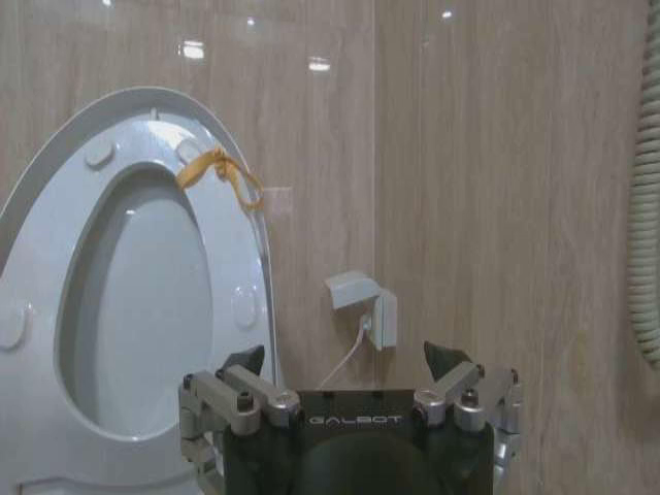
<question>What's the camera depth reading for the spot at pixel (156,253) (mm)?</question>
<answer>Approximately 539 millimetres.</answer>
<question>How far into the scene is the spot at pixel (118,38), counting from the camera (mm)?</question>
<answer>Approximately 753 millimetres.</answer>
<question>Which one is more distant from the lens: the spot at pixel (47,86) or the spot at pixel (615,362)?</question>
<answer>The spot at pixel (47,86).</answer>
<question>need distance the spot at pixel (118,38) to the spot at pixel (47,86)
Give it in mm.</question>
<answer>Approximately 162 millimetres.</answer>
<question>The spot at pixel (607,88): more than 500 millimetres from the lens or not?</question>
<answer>No.</answer>
